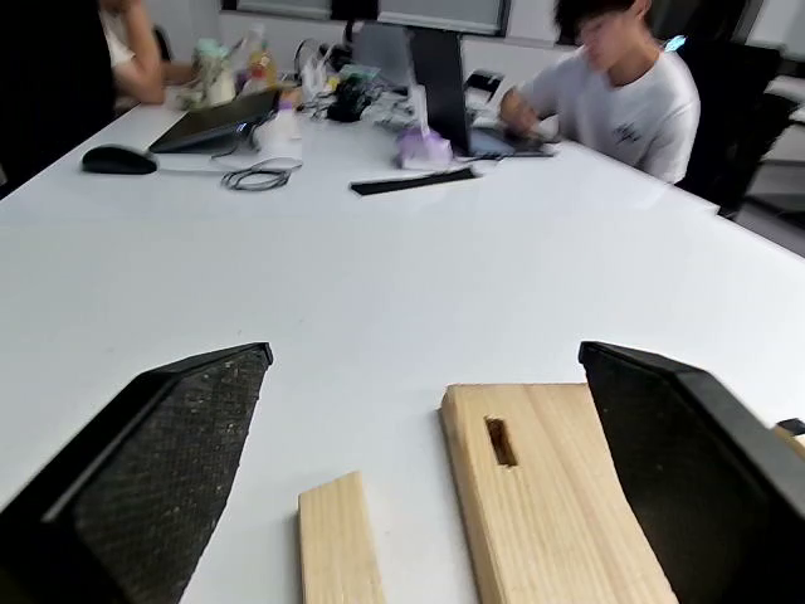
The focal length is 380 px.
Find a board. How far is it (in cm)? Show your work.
Position in the image: (340, 563)
Edge pixels: (300, 550), (371, 537)
Size in pixels = √((371 − 300)² + (550 − 537)²) = 72 px
Actual size ≈ 3.5 cm
Distance = focal length × actual size / size in pixels = 380 × 3.5 / 72 = 18.5 cm
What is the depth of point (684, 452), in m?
0.063
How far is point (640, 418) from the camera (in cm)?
7.4
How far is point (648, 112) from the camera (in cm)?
91.0
